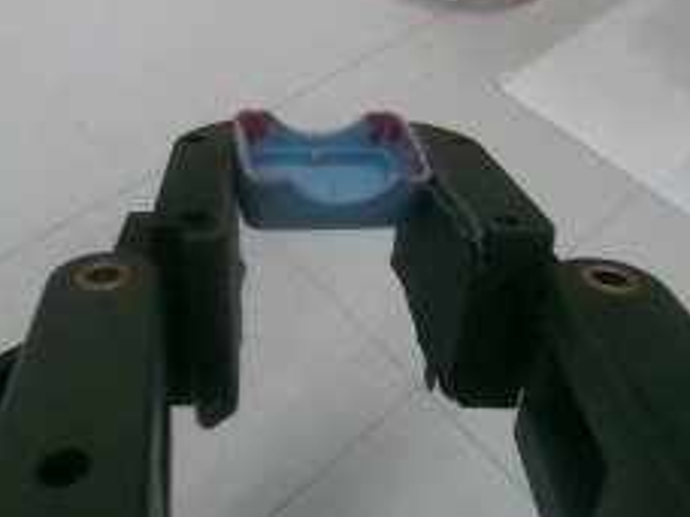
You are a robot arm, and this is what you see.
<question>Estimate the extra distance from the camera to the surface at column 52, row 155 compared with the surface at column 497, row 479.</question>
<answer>34 millimeters</answer>
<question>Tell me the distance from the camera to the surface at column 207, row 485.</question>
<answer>138 millimeters</answer>
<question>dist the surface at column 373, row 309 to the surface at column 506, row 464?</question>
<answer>46 millimeters</answer>
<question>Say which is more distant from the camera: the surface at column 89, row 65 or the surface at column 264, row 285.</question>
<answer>The surface at column 89, row 65</answer>
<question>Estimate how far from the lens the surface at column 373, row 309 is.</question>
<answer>167 millimeters</answer>
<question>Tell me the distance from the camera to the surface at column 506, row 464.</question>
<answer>150 millimeters</answer>
